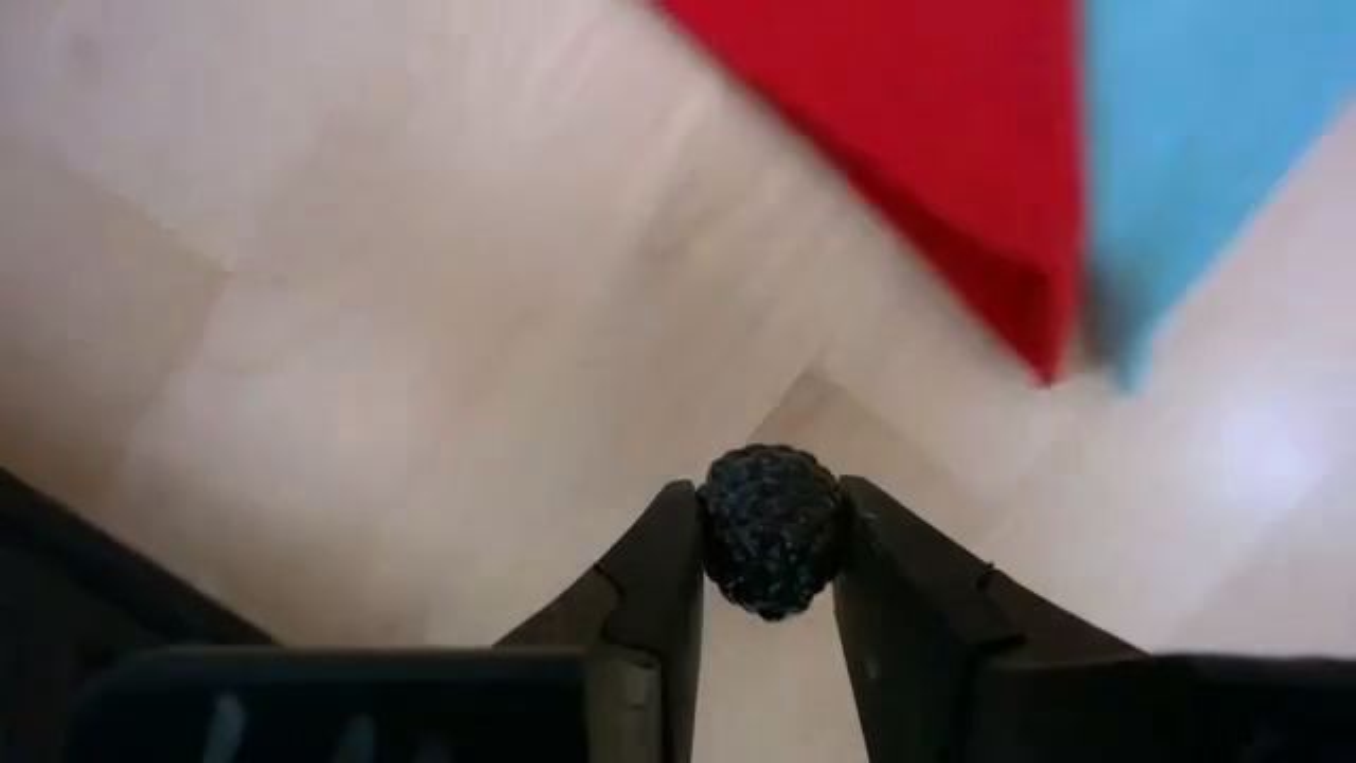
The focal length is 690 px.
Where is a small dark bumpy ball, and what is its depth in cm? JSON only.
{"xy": [774, 507], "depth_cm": 9.3}
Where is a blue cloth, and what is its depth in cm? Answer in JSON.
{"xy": [1221, 75], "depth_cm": 11.2}
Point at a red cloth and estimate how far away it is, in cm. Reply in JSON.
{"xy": [924, 85], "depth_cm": 10.9}
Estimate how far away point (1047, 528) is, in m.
0.133
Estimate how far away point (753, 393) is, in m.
0.126
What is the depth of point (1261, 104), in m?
0.114
